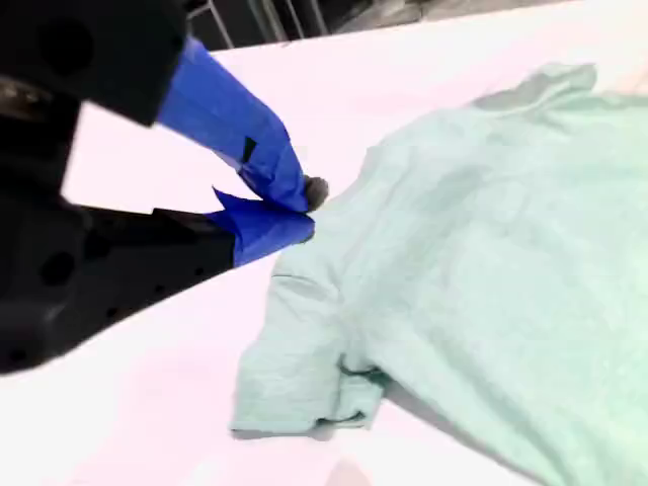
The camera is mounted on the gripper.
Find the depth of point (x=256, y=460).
Around 18.0 cm.
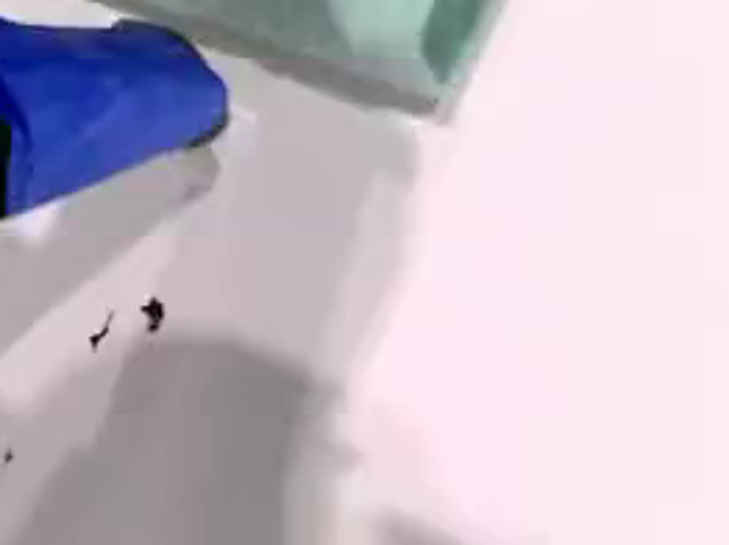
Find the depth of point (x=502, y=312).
Around 10.9 cm.
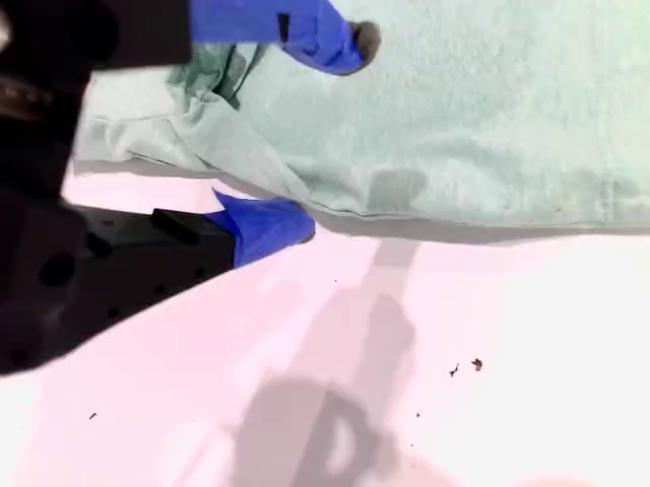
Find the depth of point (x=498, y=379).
Around 11.4 cm.
